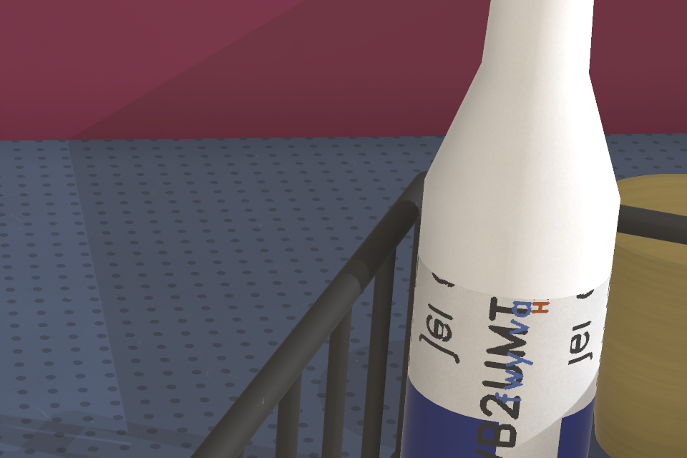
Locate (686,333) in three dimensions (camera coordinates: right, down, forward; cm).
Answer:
(11.9, 3.6, 72.1)

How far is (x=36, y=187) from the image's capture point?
968 mm

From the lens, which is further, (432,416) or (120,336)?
(120,336)

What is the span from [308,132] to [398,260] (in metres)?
0.15

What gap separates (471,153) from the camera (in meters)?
0.61

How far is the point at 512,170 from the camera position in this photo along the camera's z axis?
0.61 metres

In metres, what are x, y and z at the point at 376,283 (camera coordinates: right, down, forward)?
(0.010, 0.017, 0.665)

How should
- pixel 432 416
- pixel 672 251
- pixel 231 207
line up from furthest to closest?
pixel 231 207 > pixel 672 251 > pixel 432 416

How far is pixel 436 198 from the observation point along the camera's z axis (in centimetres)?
62.4

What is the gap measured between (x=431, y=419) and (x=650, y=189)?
0.591ft

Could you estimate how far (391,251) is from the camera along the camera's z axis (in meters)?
0.65

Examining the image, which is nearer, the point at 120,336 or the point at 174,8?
the point at 120,336

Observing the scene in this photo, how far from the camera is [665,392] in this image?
0.74m

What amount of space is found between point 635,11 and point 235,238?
261mm

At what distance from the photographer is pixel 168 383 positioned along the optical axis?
799 millimetres

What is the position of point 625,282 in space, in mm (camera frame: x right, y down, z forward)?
(98, 19, 726)

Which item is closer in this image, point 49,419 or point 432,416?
point 432,416

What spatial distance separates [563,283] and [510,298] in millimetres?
16

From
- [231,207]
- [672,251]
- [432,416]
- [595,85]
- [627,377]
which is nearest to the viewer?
[432,416]

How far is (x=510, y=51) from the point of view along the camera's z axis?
1.986 ft

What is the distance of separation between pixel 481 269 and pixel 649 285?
0.396ft

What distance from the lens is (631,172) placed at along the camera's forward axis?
1034 millimetres

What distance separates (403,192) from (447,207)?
6.5 centimetres
